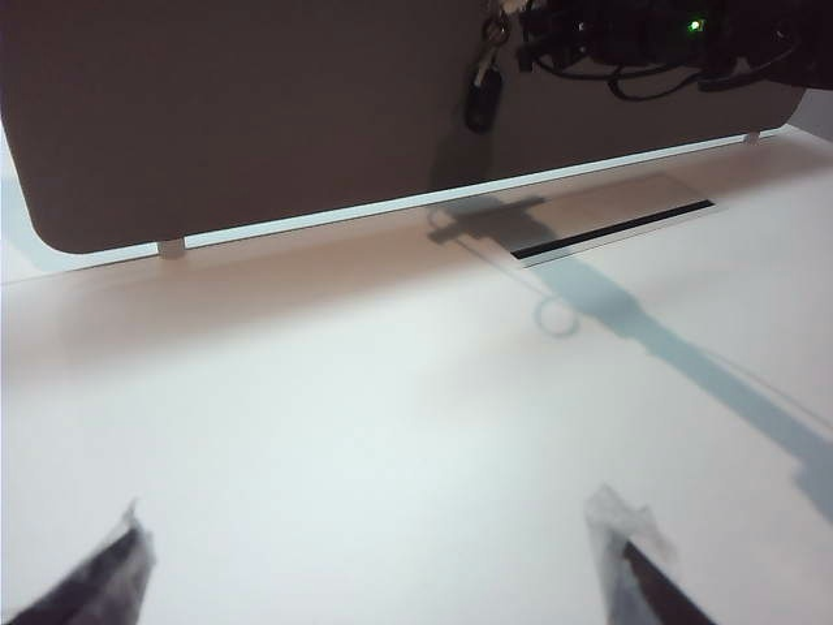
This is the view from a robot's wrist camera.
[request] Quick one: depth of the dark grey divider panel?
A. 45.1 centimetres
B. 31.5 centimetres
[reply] A. 45.1 centimetres
